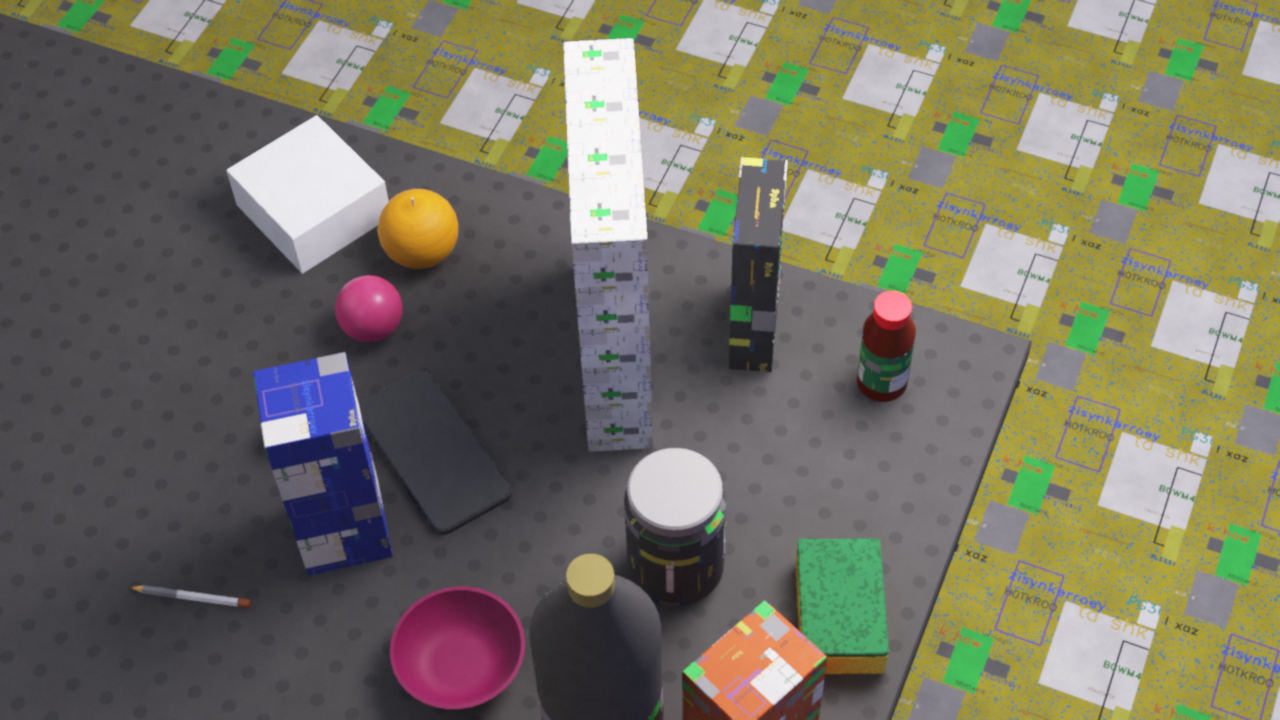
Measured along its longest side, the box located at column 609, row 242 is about 1 foot.
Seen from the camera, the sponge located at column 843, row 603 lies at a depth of 5 feet.
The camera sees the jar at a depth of 5 feet.
